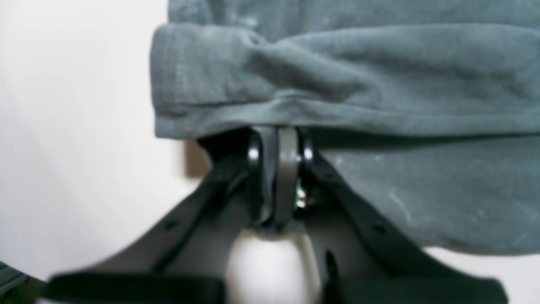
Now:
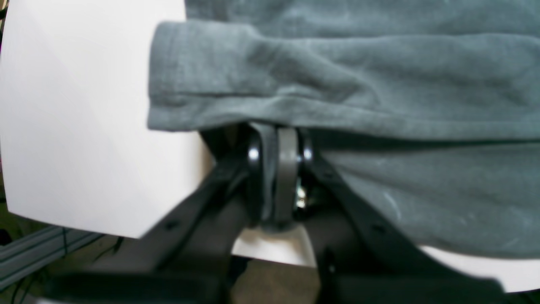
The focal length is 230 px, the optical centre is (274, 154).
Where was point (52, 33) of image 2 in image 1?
out of view
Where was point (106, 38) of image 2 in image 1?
[53, 56]
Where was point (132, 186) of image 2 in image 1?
[82, 227]
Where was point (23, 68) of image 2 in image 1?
out of view
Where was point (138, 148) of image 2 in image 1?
[89, 183]
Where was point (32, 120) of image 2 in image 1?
out of view
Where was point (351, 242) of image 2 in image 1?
on the gripper
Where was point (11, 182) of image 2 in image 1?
out of view
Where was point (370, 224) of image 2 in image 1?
on the gripper
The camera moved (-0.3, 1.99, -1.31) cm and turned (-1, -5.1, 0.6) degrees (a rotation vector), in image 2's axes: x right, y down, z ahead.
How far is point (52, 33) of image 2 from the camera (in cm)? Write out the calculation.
In image 1: out of view, so can't triangulate
Depth ≈ 15.9 cm
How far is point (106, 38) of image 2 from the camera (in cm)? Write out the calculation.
In image 1: (53, 56)
Lens distortion: small
Corrected for the turn = (53, 56) rotated by (1, 5.1, -0.6) degrees = (87, 61)
Shift in y = 61 - 38 = 23 px
Pixels from centre = 61 - 154 = -93 px
Depth = (focal length × move down - pixels from centre × move ahead) / shift = (230 × 1.99 - (-93) × (-1.31)) / 23 = (457.7 - 121.83) / 23 = 335.87 / 23 = 14.6 cm
